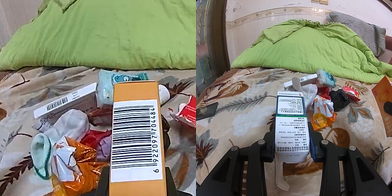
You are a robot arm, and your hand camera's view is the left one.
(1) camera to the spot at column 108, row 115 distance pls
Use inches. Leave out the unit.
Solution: 13.9
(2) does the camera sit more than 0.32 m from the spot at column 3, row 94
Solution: Yes
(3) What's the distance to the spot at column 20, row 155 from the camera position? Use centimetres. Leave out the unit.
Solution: 34.4
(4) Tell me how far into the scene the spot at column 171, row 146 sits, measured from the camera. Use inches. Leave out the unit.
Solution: 11.2
